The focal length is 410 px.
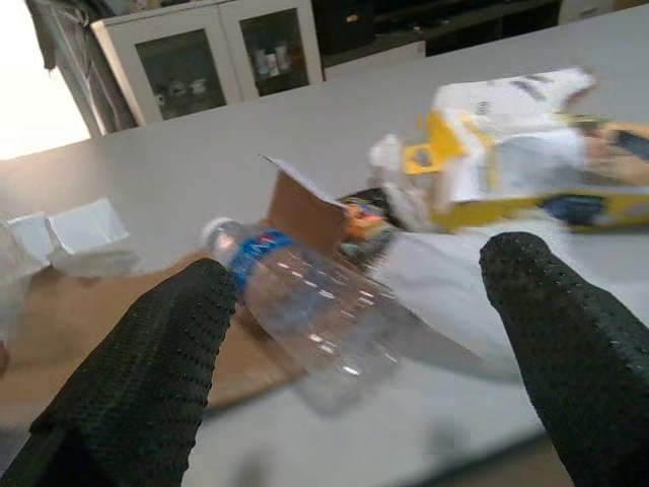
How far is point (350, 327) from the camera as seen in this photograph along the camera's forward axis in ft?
0.602

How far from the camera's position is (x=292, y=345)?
191mm

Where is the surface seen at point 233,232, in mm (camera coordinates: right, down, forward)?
(-56, -7, 252)

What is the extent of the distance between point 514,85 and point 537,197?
148 mm

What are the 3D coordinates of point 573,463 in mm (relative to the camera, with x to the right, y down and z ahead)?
(40, 36, 67)

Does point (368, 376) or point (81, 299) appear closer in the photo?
point (368, 376)

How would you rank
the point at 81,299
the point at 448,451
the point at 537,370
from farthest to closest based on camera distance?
the point at 81,299 > the point at 448,451 > the point at 537,370

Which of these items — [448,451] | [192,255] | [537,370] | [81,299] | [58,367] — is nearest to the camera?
[537,370]

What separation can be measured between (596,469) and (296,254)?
155 mm

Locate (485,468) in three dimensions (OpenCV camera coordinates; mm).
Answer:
(58, 82, 151)

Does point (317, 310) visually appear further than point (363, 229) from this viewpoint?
No

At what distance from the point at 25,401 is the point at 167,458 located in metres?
0.133

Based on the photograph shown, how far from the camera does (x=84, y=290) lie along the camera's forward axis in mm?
255

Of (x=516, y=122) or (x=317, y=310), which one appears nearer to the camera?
(x=317, y=310)

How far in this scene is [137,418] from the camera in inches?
2.36

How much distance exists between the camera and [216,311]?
3.58 inches

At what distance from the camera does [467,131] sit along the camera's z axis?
263mm

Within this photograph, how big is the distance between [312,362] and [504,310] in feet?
0.372

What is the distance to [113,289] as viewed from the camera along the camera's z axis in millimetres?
262

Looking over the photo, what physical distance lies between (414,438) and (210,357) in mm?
110

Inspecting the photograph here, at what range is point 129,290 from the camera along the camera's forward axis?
26.2cm

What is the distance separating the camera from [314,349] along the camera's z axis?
186 mm
